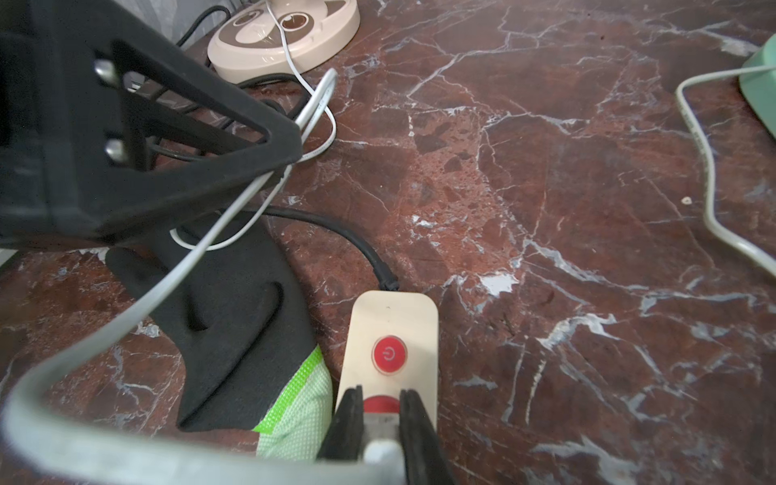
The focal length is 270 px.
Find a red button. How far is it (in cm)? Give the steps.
Position in the image: (389, 352)
Edge pixels: (372, 355), (406, 355)
Size in the image = 406 - 372 = 34 px
True size ≈ 1.6 cm
Distance = focal length · true size / size in the image = 270 · 1.6 / 34 = 12.7 cm
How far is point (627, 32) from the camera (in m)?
0.265
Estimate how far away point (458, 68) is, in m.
0.286
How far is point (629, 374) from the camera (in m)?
0.136
